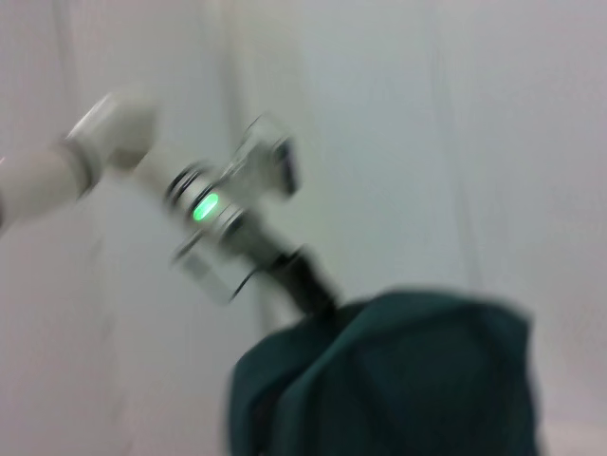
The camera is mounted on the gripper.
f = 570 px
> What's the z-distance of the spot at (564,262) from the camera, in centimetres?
62.3 centimetres, roughly.
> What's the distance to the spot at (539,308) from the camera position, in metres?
Around 0.666 metres.
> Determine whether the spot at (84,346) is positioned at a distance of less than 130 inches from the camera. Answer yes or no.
Yes
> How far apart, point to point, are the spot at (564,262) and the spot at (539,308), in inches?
Around 2.8 inches.
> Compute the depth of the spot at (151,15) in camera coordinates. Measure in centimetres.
Estimated at 149.4 centimetres.
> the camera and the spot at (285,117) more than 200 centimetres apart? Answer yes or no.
No
